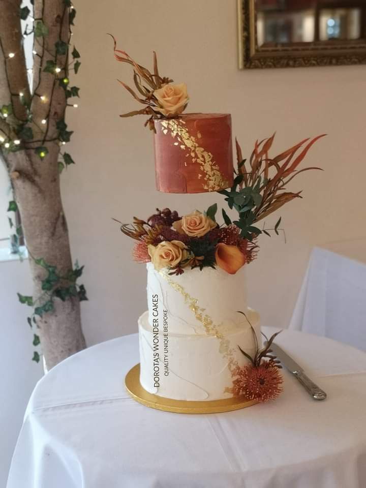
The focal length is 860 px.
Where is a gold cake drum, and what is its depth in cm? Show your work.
Position in the image: (180, 404)
Edge pixels: (126, 389), (254, 404)
Size in the image = sqrt((254 - 126)^2 + (404 - 389)^2) = 129 px
True size: about 26.3 cm
Distance from the camera = focal length * true size / size in the image = 860 * 26.3 / 129 = 175.3 cm
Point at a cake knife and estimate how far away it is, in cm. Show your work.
Position in the image: (298, 373)
Edge pixels: (271, 344), (323, 399)
Size in the image = sqrt((323 - 271)^2 + (399 - 344)^2) = 76 px
True size: about 16.4 cm
Distance from the camera = focal length * true size / size in the image = 860 * 16.4 / 76 = 185.6 cm
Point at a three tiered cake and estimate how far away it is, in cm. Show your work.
Position in the image: (203, 254)
Edge pixels: (155, 56), (213, 409)
Size in the image = sqrt((213 - 155)^2 + (409 - 56)^2) = 358 px
True size: about 73.3 cm
Distance from the camera = focal length * true size / size in the image = 860 * 73.3 / 358 = 176.1 cm
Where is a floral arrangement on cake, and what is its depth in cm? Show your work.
Position in the image: (227, 236)
Edge pixels: (137, 262), (320, 136)
Size in the image = sqrt((320 - 137)^2 + (262 - 136)^2) = 222 px
True size: about 45.6 cm
Distance from the camera = focal length * true size / size in the image = 860 * 45.6 / 222 = 176.6 cm
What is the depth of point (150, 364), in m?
1.809
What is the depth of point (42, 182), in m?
2.414
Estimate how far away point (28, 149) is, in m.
2.383
